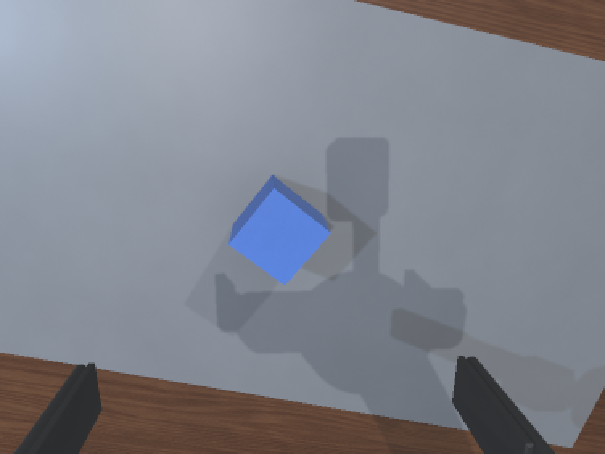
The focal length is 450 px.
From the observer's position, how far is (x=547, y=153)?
0.932 feet

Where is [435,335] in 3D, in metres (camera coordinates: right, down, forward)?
(0.090, 0.075, 0.315)

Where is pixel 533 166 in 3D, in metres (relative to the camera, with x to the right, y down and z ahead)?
(0.138, -0.036, 0.286)

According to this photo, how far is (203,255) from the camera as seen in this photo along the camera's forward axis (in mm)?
283

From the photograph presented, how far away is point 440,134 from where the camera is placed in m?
0.275

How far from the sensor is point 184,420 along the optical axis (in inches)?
12.56

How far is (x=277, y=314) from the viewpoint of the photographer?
0.984 ft

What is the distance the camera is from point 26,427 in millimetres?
310

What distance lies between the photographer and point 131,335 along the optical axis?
29.5cm

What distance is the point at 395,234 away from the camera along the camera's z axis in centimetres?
29.1

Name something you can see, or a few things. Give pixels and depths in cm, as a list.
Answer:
- cube (279, 231): 24.2 cm

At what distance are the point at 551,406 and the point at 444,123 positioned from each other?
227 mm
